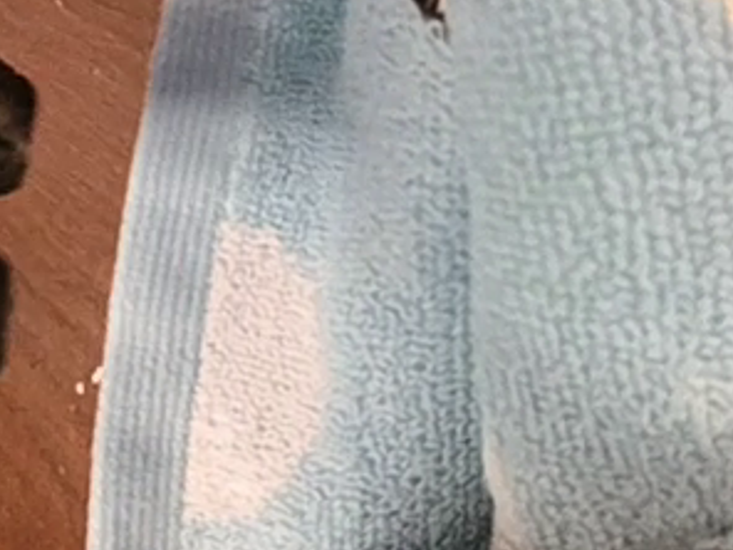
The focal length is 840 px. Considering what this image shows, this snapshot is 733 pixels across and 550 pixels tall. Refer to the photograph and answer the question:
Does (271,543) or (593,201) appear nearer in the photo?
(593,201)

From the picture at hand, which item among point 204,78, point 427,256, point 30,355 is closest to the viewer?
point 427,256

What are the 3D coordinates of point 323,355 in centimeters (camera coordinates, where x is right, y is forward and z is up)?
(-0.5, 10.1, -1.0)

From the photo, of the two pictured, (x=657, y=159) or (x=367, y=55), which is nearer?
(x=657, y=159)

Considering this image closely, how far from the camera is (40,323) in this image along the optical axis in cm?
16.9

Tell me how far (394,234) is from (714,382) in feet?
0.135

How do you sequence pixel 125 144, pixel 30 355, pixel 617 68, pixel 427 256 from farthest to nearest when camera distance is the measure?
1. pixel 30 355
2. pixel 125 144
3. pixel 427 256
4. pixel 617 68

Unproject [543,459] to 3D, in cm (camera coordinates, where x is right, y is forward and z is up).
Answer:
(1.6, 7.4, -1.7)

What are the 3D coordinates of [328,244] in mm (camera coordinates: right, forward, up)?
(-5, 102, 4)

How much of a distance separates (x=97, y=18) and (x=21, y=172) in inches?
3.10

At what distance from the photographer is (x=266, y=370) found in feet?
0.348

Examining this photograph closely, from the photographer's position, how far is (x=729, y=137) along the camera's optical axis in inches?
2.22

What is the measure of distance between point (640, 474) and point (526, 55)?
0.123ft

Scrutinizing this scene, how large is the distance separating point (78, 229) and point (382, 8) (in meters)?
0.090

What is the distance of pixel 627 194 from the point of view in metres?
0.062

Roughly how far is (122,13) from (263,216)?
2.62 inches

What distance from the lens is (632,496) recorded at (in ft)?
0.234

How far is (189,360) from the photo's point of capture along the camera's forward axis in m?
0.112

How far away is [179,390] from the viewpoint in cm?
11.3

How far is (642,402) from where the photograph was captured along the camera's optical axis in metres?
0.067

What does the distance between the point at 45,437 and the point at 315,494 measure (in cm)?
9.6

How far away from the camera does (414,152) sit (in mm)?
91

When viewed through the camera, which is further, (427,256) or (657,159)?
(427,256)
